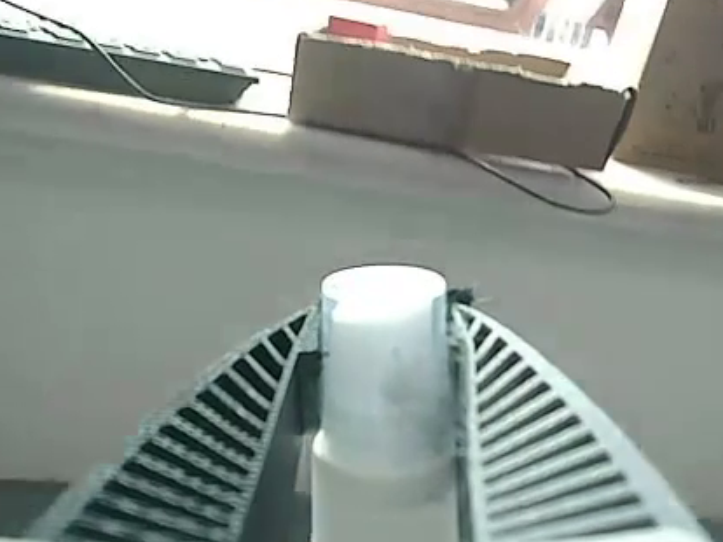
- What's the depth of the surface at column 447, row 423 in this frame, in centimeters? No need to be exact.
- It's 13 cm away.
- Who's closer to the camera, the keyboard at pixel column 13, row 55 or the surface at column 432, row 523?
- The surface at column 432, row 523, I think.
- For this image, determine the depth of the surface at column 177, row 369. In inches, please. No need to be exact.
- I'd say 20 in.
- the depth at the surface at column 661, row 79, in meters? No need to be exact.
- Its depth is about 0.50 m.
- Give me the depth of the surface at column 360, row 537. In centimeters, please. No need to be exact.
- I'd estimate 13 cm.
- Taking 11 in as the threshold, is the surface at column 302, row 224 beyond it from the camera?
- Yes
